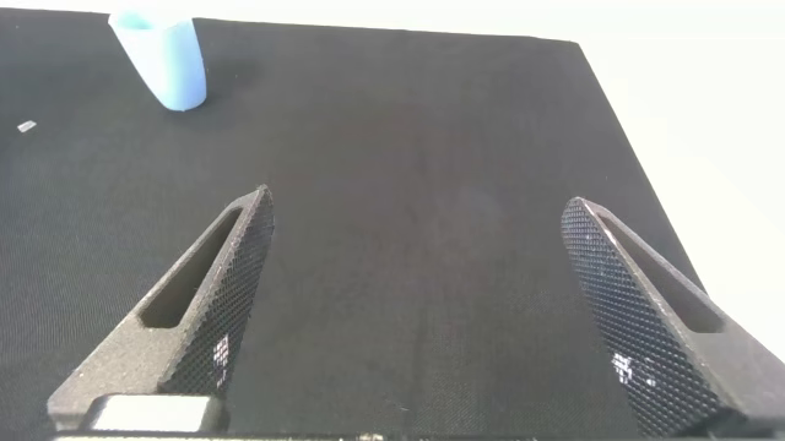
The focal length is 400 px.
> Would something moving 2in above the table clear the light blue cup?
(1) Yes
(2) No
2
